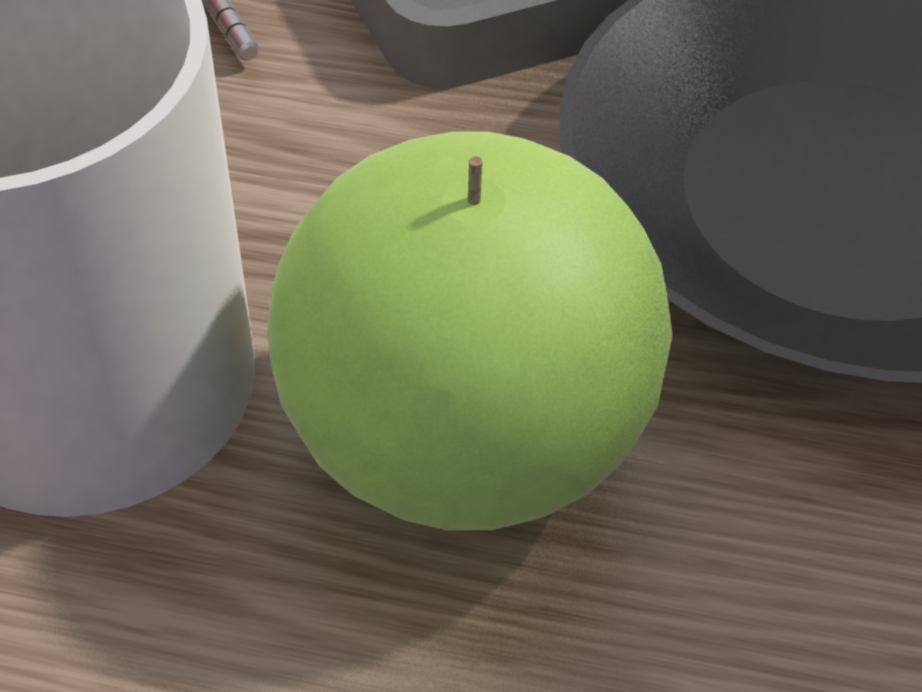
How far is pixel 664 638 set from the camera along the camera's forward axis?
30.6 centimetres

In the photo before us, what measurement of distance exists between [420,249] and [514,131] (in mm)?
137

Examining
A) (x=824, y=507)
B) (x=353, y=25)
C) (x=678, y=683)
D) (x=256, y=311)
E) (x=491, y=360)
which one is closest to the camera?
(x=491, y=360)

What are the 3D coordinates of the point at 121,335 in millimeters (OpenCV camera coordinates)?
(-65, -2, 282)

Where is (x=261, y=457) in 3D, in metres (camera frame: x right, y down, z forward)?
(-0.045, 0.025, 0.332)

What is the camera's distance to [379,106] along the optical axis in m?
0.405

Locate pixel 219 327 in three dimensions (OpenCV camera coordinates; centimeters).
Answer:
(-5.0, -0.4, 30.9)

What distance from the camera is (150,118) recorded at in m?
0.257

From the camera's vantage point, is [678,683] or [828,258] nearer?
[678,683]

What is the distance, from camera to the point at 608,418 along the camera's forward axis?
28.0 centimetres

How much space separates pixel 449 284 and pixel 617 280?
0.033 m

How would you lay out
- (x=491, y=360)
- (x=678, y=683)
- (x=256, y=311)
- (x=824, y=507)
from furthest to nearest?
1. (x=256, y=311)
2. (x=824, y=507)
3. (x=678, y=683)
4. (x=491, y=360)

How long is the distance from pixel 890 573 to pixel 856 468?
0.027 m

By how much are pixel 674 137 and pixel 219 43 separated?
0.132 meters

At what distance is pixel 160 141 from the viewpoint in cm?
25.9

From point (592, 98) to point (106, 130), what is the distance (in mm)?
123

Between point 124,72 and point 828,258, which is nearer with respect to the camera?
point 124,72

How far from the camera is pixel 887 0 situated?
41.2 centimetres

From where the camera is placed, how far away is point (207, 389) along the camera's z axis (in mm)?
315

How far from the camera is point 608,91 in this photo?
1.259 feet

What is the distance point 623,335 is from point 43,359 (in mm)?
109

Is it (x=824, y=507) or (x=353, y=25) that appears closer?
(x=824, y=507)

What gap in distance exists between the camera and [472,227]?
273mm
